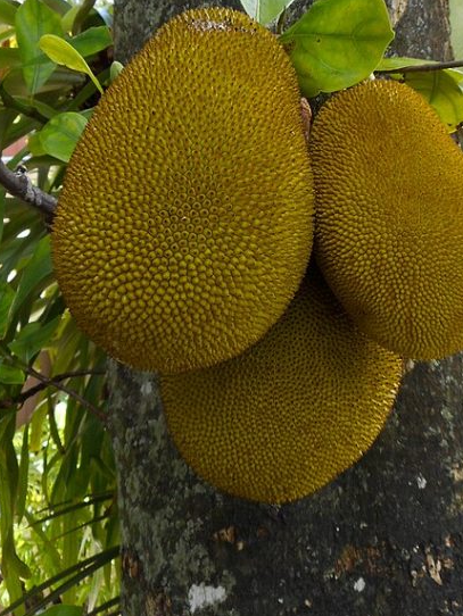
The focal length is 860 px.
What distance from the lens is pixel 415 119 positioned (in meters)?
0.43

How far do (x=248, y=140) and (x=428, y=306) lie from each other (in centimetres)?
11

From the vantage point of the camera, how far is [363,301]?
0.41 m

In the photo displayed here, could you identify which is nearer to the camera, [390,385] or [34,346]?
[390,385]

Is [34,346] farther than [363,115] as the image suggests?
Yes

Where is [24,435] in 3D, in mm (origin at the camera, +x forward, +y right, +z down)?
(1087, -248, 152)

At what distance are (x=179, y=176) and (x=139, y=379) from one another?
0.19 m

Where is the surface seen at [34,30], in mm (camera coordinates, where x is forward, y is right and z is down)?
(461, -106, -150)

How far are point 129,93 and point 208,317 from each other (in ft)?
0.37

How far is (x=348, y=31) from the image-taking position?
0.39 m

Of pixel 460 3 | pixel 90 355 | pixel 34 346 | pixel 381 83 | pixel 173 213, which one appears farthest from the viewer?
pixel 90 355

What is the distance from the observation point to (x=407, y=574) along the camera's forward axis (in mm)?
455

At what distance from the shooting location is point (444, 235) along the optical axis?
1.33 ft

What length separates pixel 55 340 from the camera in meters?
1.13

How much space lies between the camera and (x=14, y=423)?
3.18 feet

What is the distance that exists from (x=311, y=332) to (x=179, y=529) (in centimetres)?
13

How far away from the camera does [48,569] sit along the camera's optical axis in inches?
45.8

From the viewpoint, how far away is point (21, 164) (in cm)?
94

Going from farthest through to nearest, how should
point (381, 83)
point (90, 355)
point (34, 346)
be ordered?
point (90, 355)
point (34, 346)
point (381, 83)

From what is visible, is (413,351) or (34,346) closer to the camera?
(413,351)

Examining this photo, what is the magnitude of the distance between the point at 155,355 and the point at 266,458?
0.26ft

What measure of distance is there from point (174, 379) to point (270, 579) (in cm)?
11

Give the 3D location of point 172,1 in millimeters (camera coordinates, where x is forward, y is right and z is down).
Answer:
(516, -37, -188)
